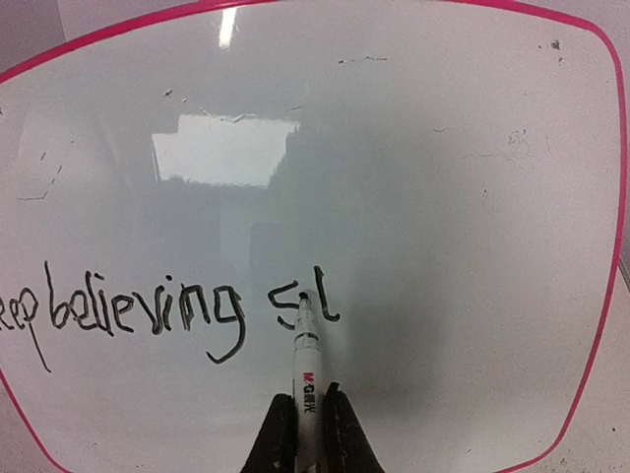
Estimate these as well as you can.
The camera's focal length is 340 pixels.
depth of the spot at pixel column 576, row 363 - 166mm.
viewer distance to the spot at pixel column 132, row 281 - 151mm.
the marker at pixel column 307, row 360 range from camera - 107mm.
camera range to the whiteboard at pixel column 413, row 148 - 137mm.
